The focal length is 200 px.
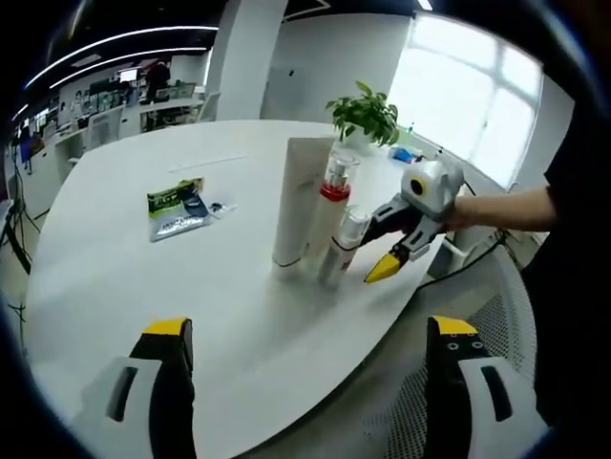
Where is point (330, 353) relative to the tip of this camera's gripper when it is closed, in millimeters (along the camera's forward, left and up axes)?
(80, -27, -93)

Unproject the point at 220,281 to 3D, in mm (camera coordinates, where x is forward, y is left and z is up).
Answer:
(245, 120, -69)

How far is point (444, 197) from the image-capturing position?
0.712 feet

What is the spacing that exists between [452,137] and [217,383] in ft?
8.32

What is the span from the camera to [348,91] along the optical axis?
87.96 inches

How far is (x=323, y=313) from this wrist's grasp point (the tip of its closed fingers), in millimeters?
136

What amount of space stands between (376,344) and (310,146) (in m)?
0.25

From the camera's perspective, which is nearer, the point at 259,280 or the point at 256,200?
the point at 259,280

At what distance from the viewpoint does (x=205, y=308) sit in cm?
21.1

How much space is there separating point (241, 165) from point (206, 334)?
1.492 ft

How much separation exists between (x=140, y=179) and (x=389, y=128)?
1.02m

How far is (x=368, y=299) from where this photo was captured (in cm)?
27.6

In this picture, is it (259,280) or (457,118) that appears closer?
(259,280)

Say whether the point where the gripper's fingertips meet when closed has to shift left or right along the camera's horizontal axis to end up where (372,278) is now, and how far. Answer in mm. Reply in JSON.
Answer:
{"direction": "right", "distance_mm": 81}

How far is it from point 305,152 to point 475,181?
2.31 meters

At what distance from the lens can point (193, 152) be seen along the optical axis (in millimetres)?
550

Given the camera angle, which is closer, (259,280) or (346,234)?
(346,234)

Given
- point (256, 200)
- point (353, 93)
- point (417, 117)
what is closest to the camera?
point (256, 200)

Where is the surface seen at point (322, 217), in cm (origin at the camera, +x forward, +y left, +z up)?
(24.3, -1.5, 1.5)

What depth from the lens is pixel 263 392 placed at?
0.15m

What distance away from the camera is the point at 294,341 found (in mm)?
208

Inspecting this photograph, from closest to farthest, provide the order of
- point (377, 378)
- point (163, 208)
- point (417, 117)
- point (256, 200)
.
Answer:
point (377, 378)
point (163, 208)
point (256, 200)
point (417, 117)

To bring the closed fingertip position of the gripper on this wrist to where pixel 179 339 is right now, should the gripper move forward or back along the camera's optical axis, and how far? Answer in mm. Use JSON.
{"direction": "back", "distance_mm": 53}

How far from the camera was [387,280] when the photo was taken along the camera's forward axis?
31.3cm

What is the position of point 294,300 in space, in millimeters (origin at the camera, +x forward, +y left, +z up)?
(252, 20, -92)

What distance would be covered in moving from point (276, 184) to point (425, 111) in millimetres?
2266

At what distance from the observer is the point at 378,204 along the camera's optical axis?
0.53 metres
